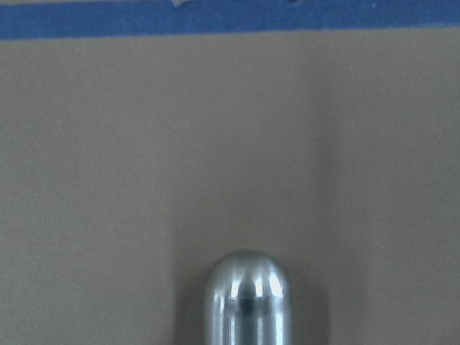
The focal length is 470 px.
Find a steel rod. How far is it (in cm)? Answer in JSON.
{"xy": [247, 328], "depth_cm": 13.0}
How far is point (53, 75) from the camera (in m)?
0.14
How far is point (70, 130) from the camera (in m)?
0.14
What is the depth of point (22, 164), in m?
0.14
